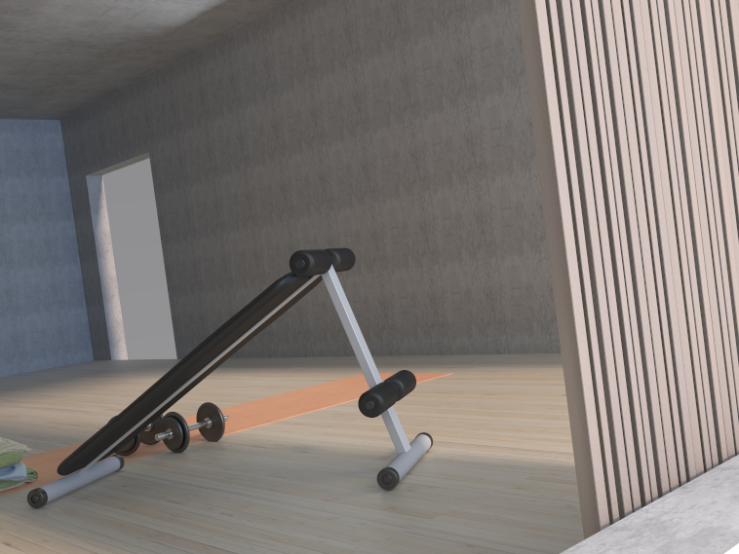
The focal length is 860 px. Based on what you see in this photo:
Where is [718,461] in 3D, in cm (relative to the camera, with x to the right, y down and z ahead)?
(61, 32, 150)

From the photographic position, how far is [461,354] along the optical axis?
5772 millimetres

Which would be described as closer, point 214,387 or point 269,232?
point 214,387

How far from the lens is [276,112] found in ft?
22.8

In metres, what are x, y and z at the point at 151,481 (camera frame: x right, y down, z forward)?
(-0.79, 0.74, 3.13)

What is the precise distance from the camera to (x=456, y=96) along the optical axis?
219 inches

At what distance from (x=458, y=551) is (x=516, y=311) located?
3.53 m

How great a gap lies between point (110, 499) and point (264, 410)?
1563 millimetres

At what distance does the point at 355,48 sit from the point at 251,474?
396cm

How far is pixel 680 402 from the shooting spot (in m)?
1.44

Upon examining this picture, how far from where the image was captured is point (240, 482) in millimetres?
2929

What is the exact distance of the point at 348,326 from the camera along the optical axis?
9.20 feet

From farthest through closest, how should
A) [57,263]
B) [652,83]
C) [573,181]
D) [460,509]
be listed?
[57,263]
[460,509]
[652,83]
[573,181]

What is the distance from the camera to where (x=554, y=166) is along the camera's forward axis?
126cm

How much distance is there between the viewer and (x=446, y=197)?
5.73 metres

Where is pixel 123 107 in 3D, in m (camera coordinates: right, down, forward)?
(-2.49, -1.71, 8.79)

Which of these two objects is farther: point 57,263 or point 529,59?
point 57,263

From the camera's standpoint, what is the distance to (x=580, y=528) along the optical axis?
2.01m

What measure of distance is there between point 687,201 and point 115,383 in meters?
6.07

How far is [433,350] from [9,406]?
3.07 m

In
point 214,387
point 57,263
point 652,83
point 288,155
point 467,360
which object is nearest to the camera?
point 652,83

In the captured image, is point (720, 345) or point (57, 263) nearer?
point (720, 345)

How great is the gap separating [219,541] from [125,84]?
7.14m
